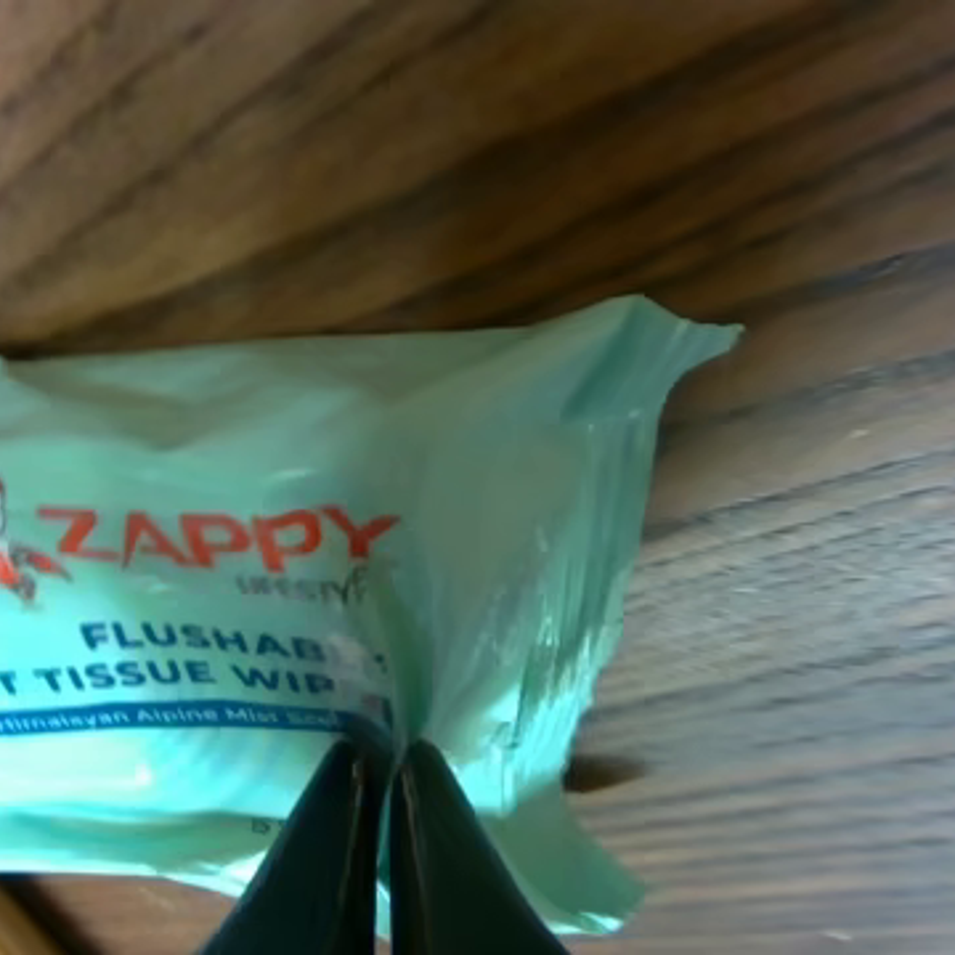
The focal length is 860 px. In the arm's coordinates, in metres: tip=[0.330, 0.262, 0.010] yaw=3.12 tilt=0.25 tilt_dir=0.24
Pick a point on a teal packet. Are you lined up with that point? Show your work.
Teal packet: pixel (62, 579)
Spot straight below the gripper: (418, 676)
Gap right in the picture ≈ -0.034 m
Gap up in the picture ≈ 0.023 m
Picture right, in the arm's axes = (cos(yaw), sin(yaw)) = (cos(3.12), sin(3.12)) = (-1.000, 0.022)
Picture up, in the arm's axes = (-sin(yaw), cos(yaw)) = (-0.022, -1.000)
Move = gap right × picture right + gap up × picture up = -0.034 × (-1.000, 0.022) + 0.023 × (-0.022, -1.000) = (0.033, -0.024) m
Target = tip + move = (0.330, 0.262) + (0.033, -0.024) = (0.363, 0.238) m
Distance to move = √(0.033² + (-0.024)²) = 0.041 m
Lined up (within 0.02 m)? 0.041 ≥ 0.02, so no
